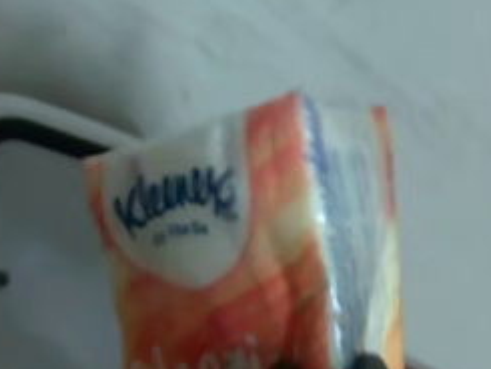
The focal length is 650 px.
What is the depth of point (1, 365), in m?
0.179
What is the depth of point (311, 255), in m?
0.090
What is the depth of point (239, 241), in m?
0.094
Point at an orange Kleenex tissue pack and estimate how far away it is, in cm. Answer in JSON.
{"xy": [245, 207], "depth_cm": 9.3}
